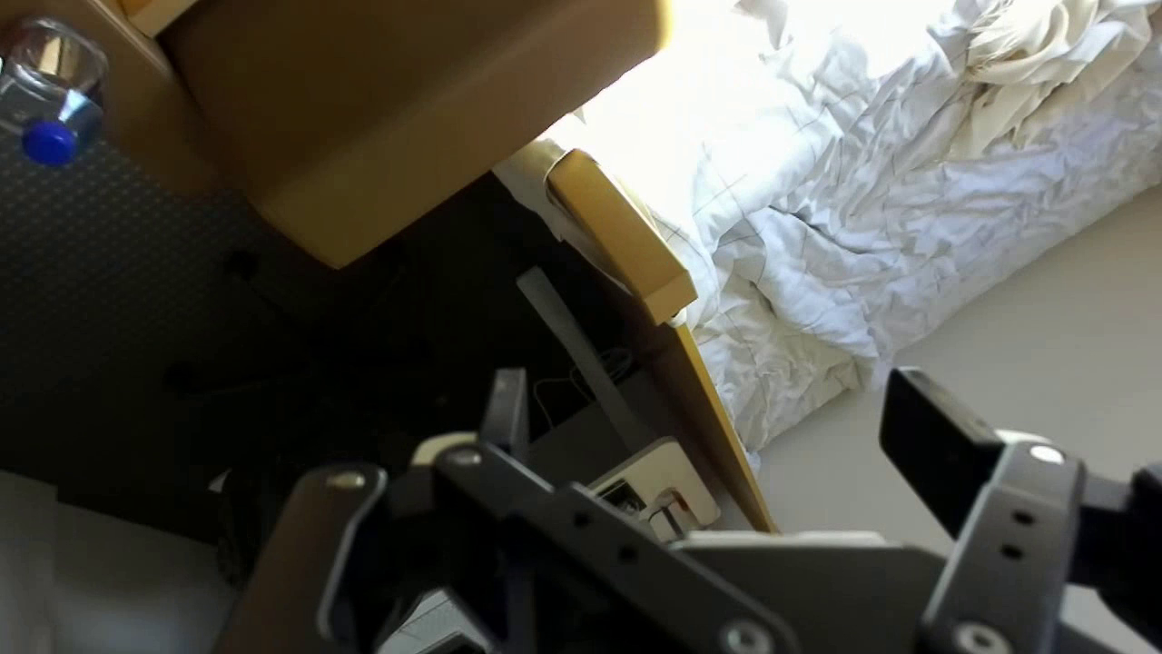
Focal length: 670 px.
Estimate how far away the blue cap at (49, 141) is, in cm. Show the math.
Actual span ~ 3.4 cm
Opposite edges: (44, 165), (55, 121)
Span in the image = sqrt((55 - 44)**2 + (165 - 121)**2) = 45 px
Depth = focal length * actual span / span in the image = 670 * 3.4 / 45 = 50.6 cm
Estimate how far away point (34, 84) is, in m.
0.517
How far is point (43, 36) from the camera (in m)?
0.576
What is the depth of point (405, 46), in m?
0.641
